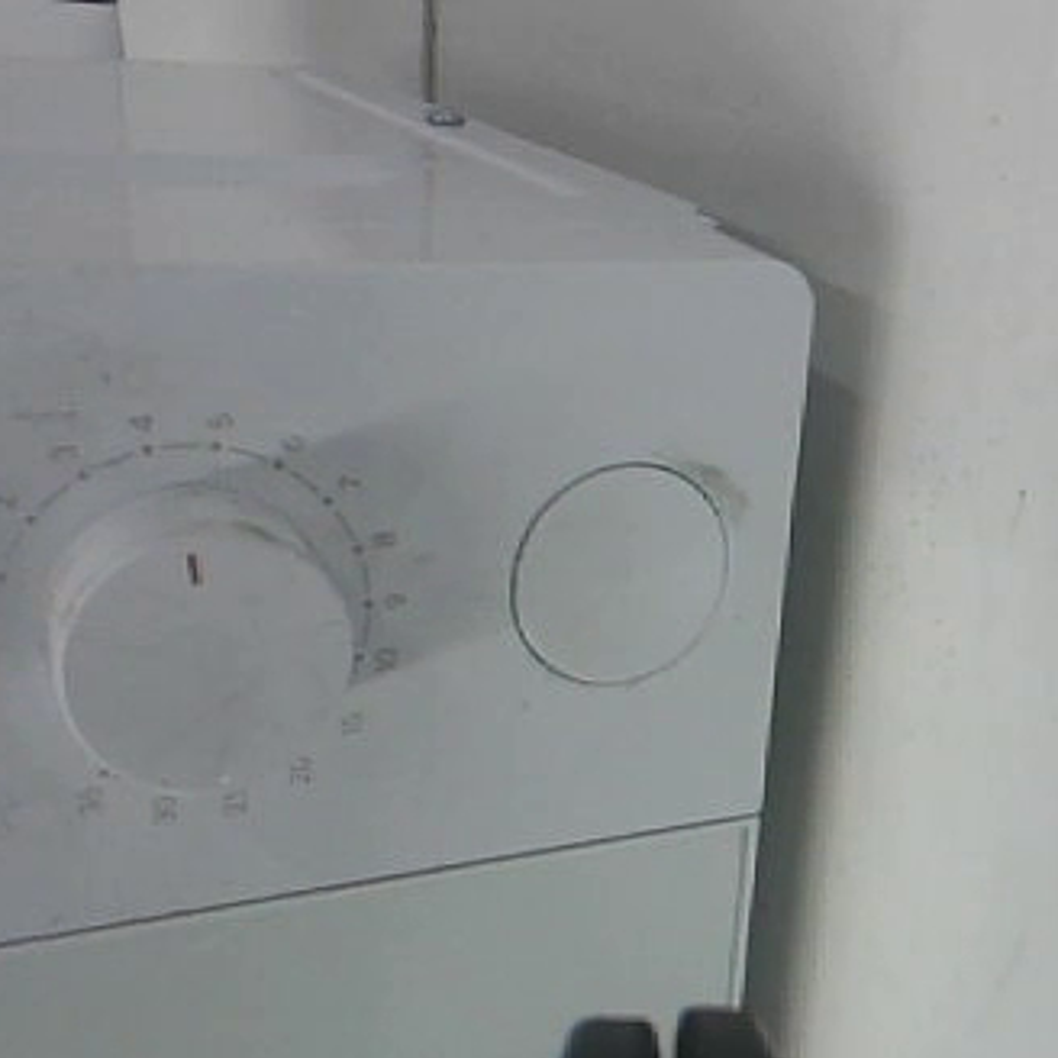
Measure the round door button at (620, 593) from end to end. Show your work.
Physical size ≈ 3.4 cm
Opposite edges: (620, 466), (620, 682)
Size in pixels = 682 - 466 = 216 px
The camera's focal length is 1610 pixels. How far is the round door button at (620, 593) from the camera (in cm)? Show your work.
Distance = focal length × physical size / size in pixels = 1610 × 3.4 / 216 = 25.3 cm
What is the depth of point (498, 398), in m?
0.223
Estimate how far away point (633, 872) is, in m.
0.267
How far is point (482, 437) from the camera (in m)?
0.224
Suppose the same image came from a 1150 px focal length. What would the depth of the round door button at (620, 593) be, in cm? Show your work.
Distance = focal length × physical size / size in pixels = 1150 × 3.4 / 216 = 18.1 cm
